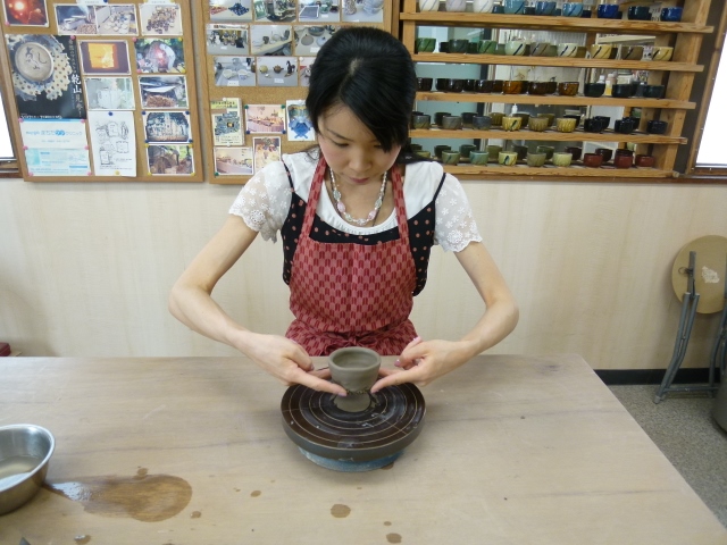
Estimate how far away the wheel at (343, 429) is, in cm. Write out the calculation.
Opposite edges: (282, 422), (423, 420)
Physical span ≈ 22.0 cm
Apparent span = √((423 − 282)² + (422 − 420)²) = 141 px
Focal length ≈ 500 px
Distance = focal length × physical span ÷ apparent span = 500 × 22.0 ÷ 141 = 78.0 cm
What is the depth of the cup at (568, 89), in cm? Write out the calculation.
Opposite edges: (557, 89), (578, 89)
Physical span ≈ 7.6 cm
Apparent span = 578 − 557 = 21 px
Distance = focal length × physical span ÷ apparent span = 500 × 7.6 ÷ 21 = 181.0 cm
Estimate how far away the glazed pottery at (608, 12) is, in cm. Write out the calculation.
Opposite edges: (597, 11), (619, 11)
Physical span ≈ 8.2 cm
Apparent span = 619 − 597 = 22 px
Distance = focal length × physical span ÷ apparent span = 500 × 8.2 ÷ 22 = 186.4 cm
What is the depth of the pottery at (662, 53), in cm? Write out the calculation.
Opposite edges: (652, 54), (672, 54)
Physical span ≈ 7.5 cm
Apparent span = 672 − 652 = 20 px
Distance = focal length × physical span ÷ apparent span = 500 × 7.5 ÷ 20 = 187.5 cm
